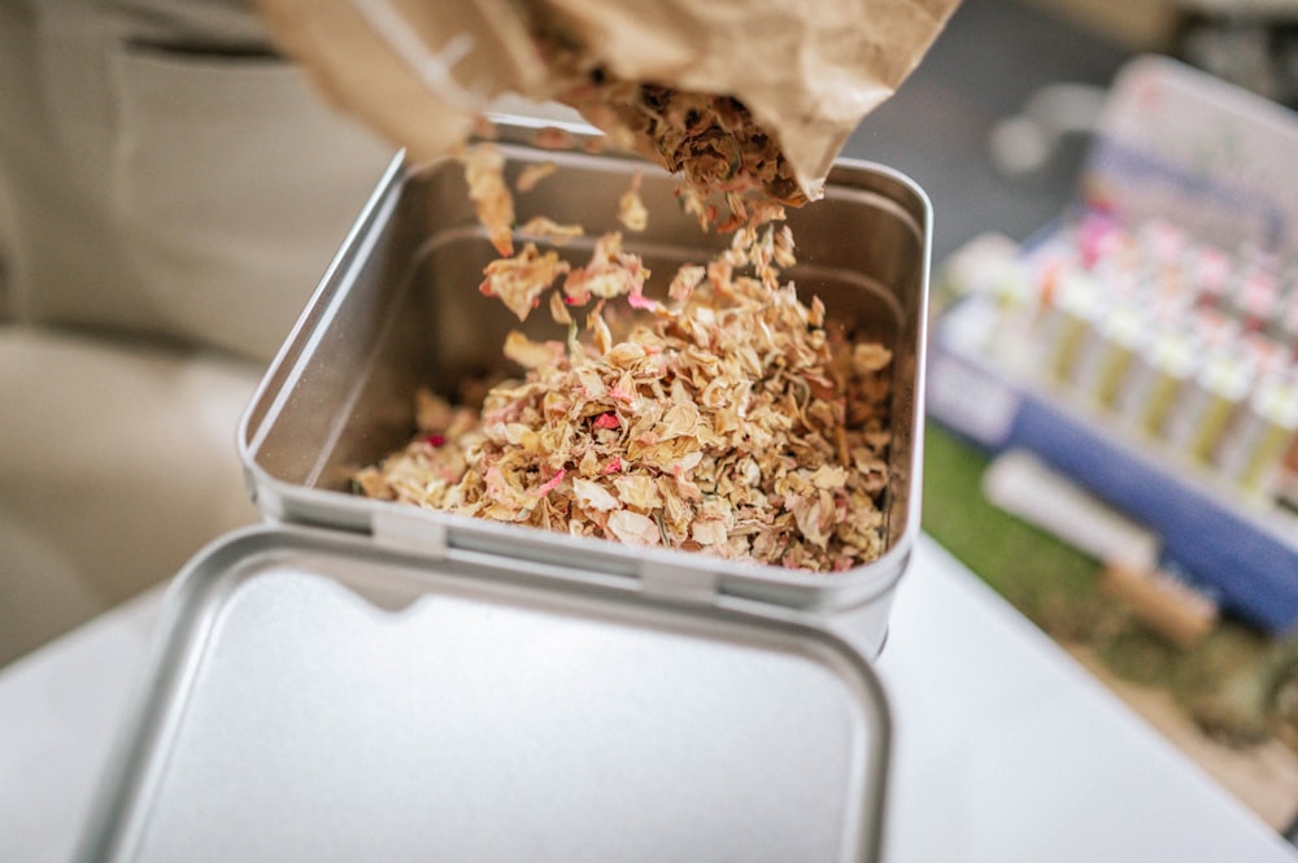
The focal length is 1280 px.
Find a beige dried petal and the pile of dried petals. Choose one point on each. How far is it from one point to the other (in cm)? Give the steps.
Beige dried petal: at (491, 194), depth ≈ 23.0 cm
Pile of dried petals: at (663, 405), depth ≈ 23.5 cm
Difference in the image plane ≈ 4.9 cm
Depth difference = 23.5 - 23.0 = 0.5 cm
Straight-line distance = sqrt(difference in the image plane^2 + depth difference^2) = sqrt(4.9^2 + 0.5^2) = 4.9 cm
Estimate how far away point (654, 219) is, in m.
0.26
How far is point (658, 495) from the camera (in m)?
0.23
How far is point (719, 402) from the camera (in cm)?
23.6
